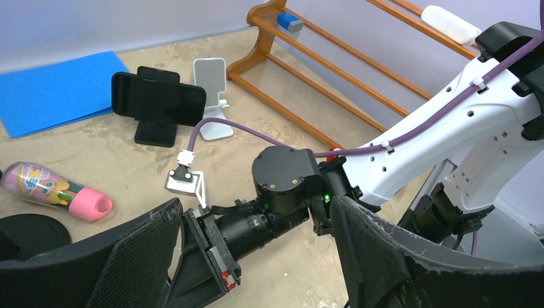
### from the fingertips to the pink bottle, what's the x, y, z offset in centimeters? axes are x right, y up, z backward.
-31.7, -0.6, -21.1

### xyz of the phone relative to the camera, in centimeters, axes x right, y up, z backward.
-19.1, 9.3, -47.2

